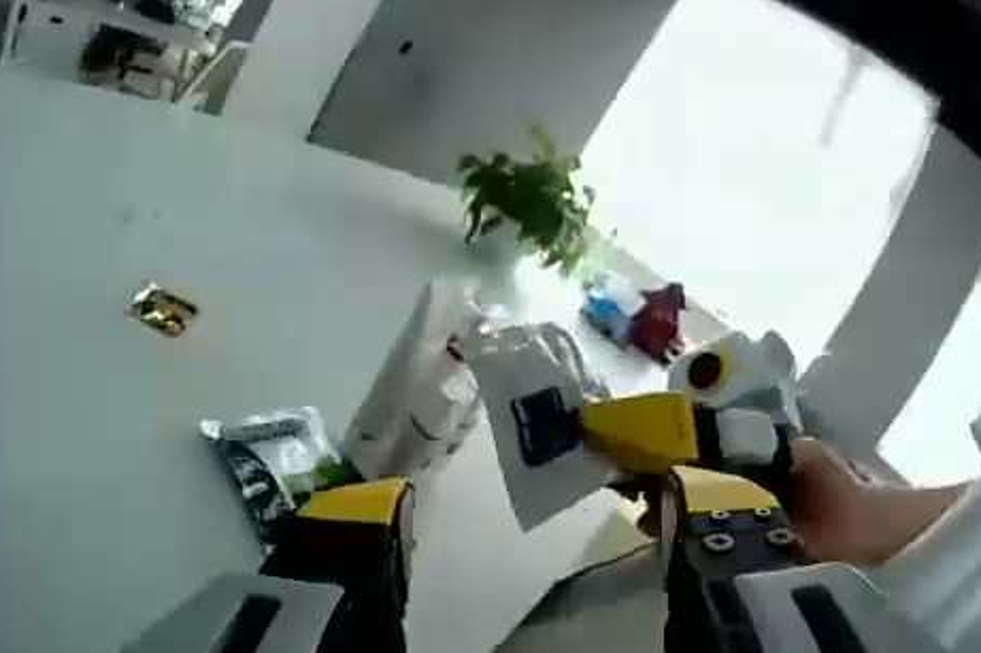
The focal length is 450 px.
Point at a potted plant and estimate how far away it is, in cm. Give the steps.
Pixel: (530, 196)
Edge pixels: (458, 169), (587, 212)
Size in pixels = √((587 - 458)² + (212 - 169)²) = 136 px
Real size ≈ 35.7 cm
Depth = focal length × real size / size in pixels = 450 × 35.7 / 136 = 118.1 cm
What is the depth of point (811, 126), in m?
2.07
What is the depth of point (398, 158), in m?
3.16
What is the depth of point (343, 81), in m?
3.38
